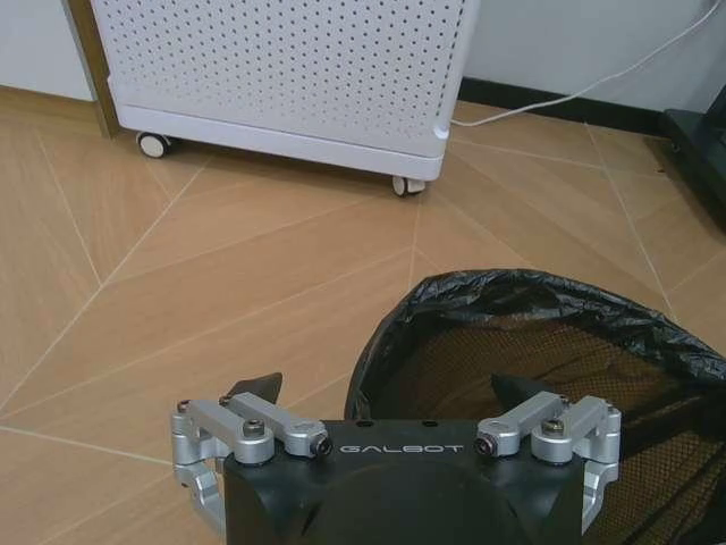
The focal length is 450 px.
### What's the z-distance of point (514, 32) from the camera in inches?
~41.2in.

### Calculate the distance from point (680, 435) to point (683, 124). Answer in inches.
~38.8in.

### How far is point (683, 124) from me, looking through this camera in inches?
~39.2in.

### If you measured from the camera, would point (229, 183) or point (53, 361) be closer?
Point (53, 361).

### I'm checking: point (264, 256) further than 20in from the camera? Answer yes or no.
Yes.

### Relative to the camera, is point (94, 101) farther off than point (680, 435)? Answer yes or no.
Yes.

